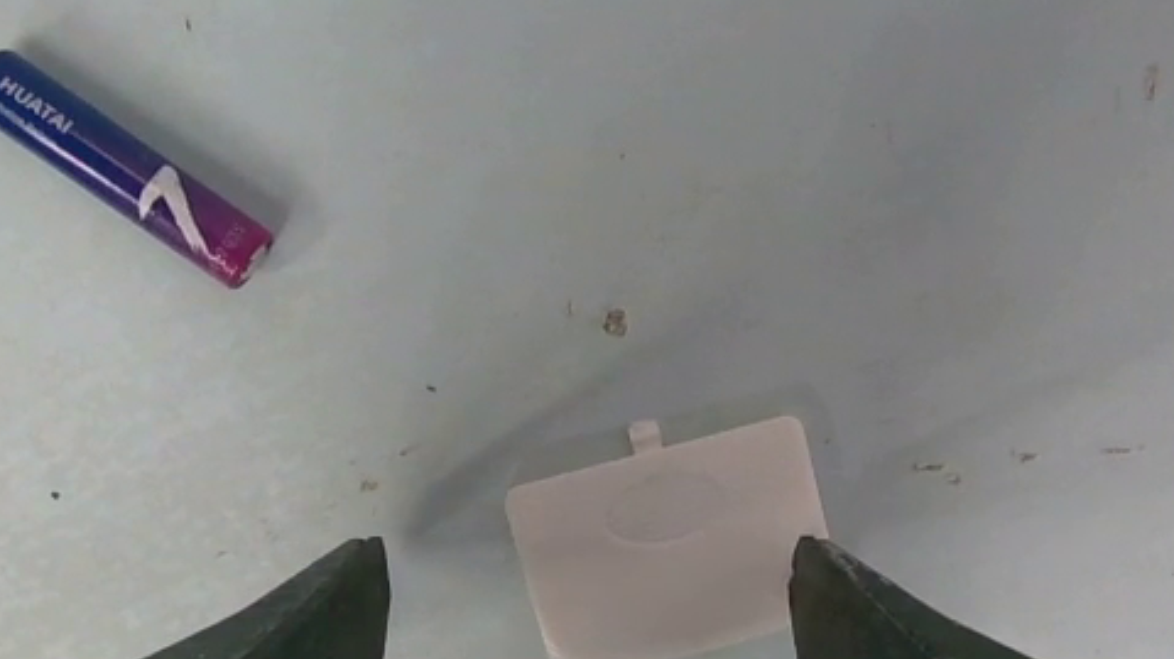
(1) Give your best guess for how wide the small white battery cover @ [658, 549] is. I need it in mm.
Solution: Around 51 millimeters.
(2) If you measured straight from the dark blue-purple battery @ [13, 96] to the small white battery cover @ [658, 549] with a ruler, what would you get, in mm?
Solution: Around 115 millimeters.
